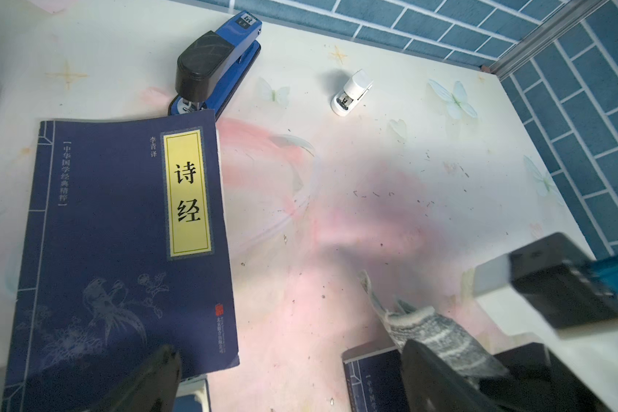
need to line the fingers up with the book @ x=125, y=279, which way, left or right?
left
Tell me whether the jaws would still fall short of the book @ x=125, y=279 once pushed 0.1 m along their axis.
nope
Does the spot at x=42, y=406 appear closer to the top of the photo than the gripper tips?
nope
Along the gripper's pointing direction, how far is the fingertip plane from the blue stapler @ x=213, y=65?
about 0.163 m
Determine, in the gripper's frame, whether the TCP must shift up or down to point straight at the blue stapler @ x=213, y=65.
up
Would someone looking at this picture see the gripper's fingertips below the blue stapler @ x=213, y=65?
yep
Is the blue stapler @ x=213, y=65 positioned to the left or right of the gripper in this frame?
left
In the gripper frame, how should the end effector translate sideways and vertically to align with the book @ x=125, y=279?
0.114 m to the left and 0.030 m down
